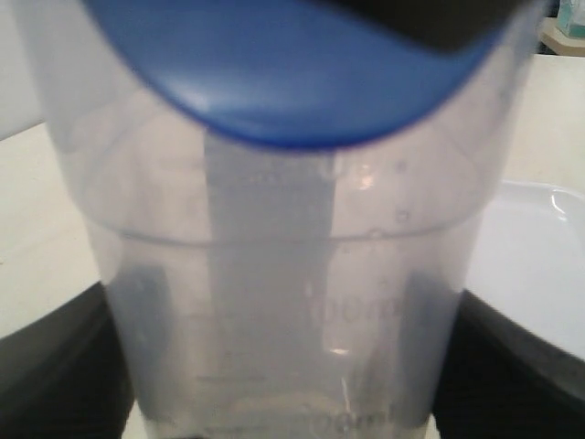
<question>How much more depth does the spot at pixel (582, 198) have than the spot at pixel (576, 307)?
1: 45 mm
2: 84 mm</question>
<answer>2</answer>
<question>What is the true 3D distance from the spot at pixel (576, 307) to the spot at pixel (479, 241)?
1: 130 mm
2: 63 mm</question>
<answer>2</answer>
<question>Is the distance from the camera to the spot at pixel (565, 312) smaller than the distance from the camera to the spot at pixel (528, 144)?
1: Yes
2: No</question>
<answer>1</answer>
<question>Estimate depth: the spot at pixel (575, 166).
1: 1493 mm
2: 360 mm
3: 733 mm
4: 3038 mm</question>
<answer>2</answer>
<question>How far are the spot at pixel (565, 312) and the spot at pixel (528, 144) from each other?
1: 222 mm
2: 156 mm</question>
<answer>1</answer>
